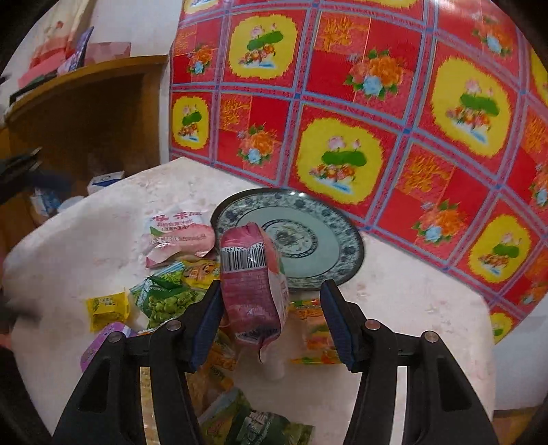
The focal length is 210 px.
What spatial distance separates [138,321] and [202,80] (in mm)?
375

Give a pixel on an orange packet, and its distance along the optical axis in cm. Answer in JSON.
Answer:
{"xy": [315, 332], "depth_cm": 13.7}

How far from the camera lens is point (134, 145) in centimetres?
41.6

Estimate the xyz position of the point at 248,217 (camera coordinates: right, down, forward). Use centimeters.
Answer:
(-3.3, -1.4, 25.5)

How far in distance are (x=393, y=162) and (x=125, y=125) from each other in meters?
0.584

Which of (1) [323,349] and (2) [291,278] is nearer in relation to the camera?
(1) [323,349]

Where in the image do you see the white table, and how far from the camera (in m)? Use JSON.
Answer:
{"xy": [411, 308], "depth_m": 0.180}

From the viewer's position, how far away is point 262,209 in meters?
0.275

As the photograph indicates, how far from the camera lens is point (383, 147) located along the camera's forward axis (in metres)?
0.218

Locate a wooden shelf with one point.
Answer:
[86, 113]

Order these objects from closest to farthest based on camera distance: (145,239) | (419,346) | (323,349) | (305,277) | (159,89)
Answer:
(419,346) → (323,349) → (145,239) → (305,277) → (159,89)

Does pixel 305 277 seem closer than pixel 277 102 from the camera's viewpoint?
Yes

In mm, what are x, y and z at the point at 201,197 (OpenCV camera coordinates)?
(-104, -45, 283)

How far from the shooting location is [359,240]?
23.6cm

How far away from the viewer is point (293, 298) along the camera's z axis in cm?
16.7

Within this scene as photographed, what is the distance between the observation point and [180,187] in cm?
29.6

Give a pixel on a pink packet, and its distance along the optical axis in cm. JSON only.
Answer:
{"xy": [178, 233], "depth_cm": 17.7}

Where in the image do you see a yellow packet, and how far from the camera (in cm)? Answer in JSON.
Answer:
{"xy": [108, 308], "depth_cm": 11.5}

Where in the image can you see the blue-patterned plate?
(329, 274)

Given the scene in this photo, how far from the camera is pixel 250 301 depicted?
0.312 feet

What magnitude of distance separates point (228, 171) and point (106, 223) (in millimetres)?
228

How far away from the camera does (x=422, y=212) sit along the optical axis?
8.93 inches

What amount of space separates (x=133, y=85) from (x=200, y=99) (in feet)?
0.652
